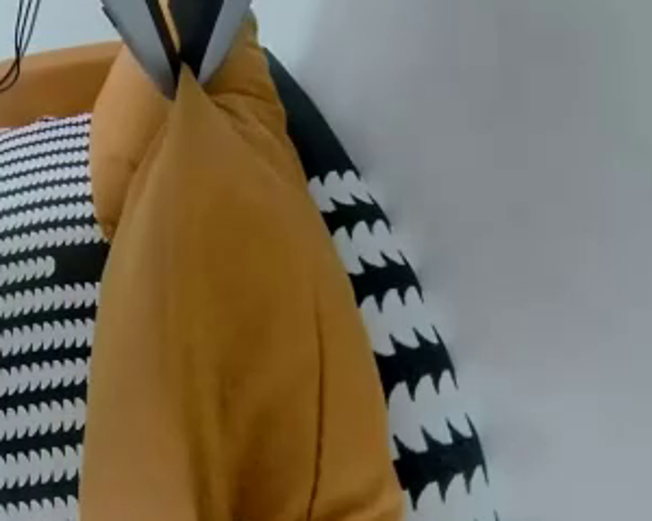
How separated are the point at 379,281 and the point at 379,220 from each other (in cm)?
6.0

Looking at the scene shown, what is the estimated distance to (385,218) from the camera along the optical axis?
0.298 m

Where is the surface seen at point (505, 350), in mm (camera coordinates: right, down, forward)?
(112, 48, 198)

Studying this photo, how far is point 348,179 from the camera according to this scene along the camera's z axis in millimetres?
320

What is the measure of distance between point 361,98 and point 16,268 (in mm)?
563

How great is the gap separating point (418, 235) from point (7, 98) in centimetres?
100.8

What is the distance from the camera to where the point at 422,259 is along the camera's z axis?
267mm

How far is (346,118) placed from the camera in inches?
14.06

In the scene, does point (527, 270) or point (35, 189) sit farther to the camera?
point (35, 189)

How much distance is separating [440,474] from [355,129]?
0.307m

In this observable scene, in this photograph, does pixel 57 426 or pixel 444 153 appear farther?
pixel 57 426

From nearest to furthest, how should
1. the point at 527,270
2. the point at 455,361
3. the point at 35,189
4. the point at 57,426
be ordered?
1. the point at 527,270
2. the point at 455,361
3. the point at 57,426
4. the point at 35,189

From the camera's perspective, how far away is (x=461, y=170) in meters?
0.234

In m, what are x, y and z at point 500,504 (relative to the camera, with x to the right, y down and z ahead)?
(0.124, 0.142, 0.173)

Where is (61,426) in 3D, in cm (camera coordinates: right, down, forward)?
(-33.2, 19.6, 29.2)

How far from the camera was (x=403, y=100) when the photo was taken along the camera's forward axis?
0.281 metres

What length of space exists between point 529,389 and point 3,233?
2.489 ft

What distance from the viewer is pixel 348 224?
0.288 m

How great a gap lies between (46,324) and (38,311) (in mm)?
31

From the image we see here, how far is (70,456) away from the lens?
273mm

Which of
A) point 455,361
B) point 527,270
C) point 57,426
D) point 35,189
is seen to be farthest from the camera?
point 35,189

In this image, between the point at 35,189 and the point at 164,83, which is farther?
the point at 35,189

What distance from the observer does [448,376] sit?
8.64 inches
